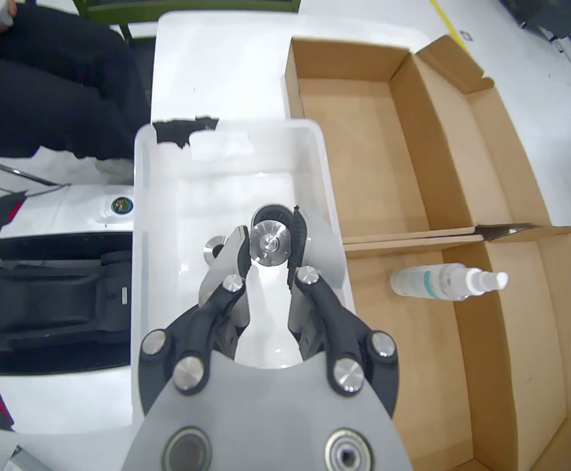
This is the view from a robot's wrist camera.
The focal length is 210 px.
Give me the depth of the surface at (117, 266). Tell me briefly.

Roughly 556 millimetres.

Quick one: depth of the cardboard box at (490, 357)? Tell me briefly.

251 millimetres or so.

Which is nearer in depth, the surface at (358, 147) or the labelled spray bottle at (439, 281)? Tell me briefly.

The labelled spray bottle at (439, 281), I think.

What's the difference between how far the surface at (200, 41) is and how far the silver disc at (267, 245) is from the camera? Tell me briefly.

Something like 249 millimetres.

